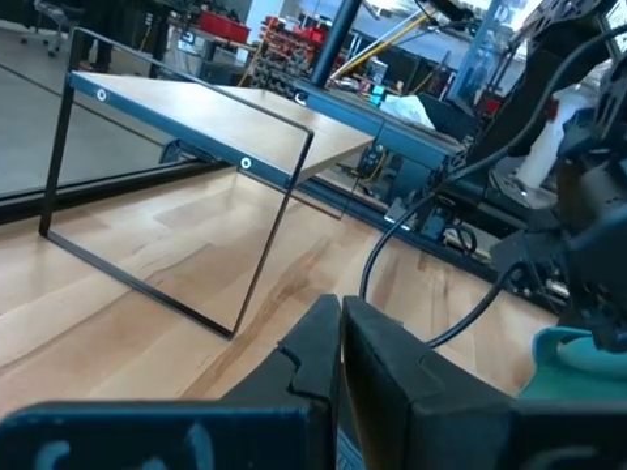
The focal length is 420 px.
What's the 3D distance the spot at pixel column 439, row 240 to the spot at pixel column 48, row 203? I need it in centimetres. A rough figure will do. ~63 cm
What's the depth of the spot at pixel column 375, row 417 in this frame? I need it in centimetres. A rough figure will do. ~7 cm
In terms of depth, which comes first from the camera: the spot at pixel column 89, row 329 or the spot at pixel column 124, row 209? the spot at pixel column 89, row 329
